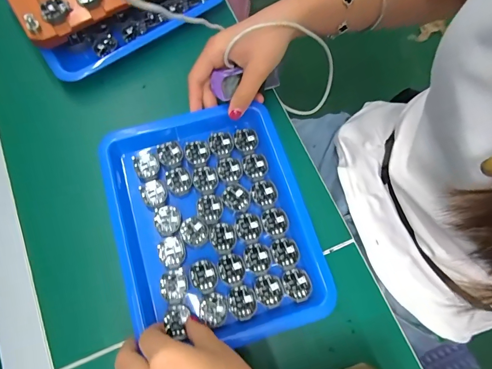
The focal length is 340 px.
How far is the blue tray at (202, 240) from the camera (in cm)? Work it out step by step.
Edge pixels: (180, 114), (240, 348)
True span ≈ 22.8 cm
Apparent span = √((240 - 180)² + (348 - 114)²) = 242 px
Depth = focal length × true span / apparent span = 340 × 22.8 / 242 = 32.0 cm
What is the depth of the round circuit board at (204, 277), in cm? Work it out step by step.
Edge pixels: (204, 259), (204, 295)
True span ≈ 3.2 cm
Apparent span = 295 - 259 = 36 px
Depth = focal length × true span / apparent span = 340 × 3.2 / 36 = 30.2 cm
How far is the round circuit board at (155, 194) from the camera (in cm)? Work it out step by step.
Edge pixels: (149, 181), (159, 207)
True span ≈ 2.8 cm
Apparent span = √((159 - 149)² + (207 - 181)²) = 28 px
Depth = focal length × true span / apparent span = 340 × 2.8 / 28 = 34.0 cm
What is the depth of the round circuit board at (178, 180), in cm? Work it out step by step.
Edge pixels: (178, 166), (178, 196)
True span ≈ 3.0 cm
Apparent span = 196 - 166 = 30 px
Depth = focal length × true span / apparent span = 340 × 3.0 / 30 = 34.0 cm
